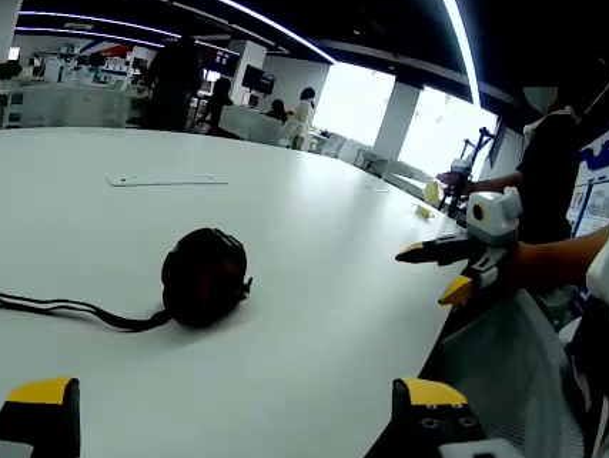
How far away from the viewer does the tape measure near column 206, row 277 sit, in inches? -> ~10.1in
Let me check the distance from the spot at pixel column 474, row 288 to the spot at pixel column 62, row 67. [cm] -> ~564.0cm
